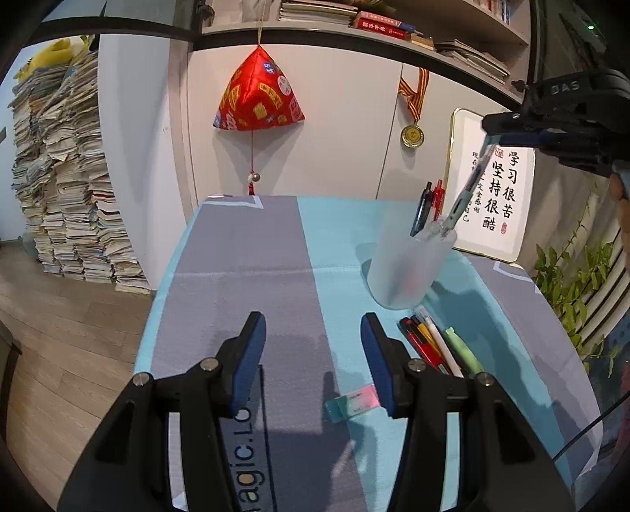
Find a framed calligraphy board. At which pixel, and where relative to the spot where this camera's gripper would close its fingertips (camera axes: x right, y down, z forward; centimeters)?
(491, 196), offset (29.7, -13.7, 19.0)

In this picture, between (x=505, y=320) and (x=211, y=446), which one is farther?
(x=505, y=320)

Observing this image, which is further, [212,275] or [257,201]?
[257,201]

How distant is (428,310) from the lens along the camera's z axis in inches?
10.06

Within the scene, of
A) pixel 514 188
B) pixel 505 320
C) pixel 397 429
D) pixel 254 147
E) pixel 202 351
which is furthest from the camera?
pixel 254 147

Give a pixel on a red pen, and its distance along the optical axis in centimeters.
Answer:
(439, 197), 22.2 centimeters

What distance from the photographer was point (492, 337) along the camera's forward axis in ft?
0.737

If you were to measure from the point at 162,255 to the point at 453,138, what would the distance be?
0.807 metres

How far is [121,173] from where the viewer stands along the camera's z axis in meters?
0.458

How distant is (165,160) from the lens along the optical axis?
46.9 centimetres

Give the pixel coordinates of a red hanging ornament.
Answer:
(258, 98)

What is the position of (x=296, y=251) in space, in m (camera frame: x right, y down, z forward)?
(-0.025, -0.007, 0.309)

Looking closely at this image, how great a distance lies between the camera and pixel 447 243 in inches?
7.71

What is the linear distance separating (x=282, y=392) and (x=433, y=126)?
691 millimetres

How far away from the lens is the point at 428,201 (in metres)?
0.226

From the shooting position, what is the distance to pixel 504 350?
0.209 meters

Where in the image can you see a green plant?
[570, 284]

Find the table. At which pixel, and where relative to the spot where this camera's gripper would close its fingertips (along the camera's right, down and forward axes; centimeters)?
(244, 284), offset (-7.9, -0.5, 12.6)

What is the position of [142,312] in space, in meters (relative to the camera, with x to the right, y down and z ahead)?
(-0.697, 0.221, 0.766)

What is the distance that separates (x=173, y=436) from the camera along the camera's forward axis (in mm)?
122

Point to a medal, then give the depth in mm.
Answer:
[412,136], 546 mm

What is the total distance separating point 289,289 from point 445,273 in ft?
0.714

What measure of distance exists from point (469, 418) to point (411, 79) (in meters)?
0.668
